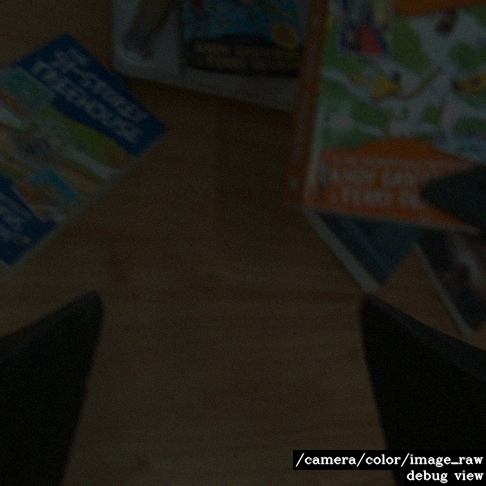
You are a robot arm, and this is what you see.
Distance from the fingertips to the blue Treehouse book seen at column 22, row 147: 0.291 m.
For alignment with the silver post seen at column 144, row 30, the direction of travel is left.
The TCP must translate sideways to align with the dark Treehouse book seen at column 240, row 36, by 0.005 m to the right.
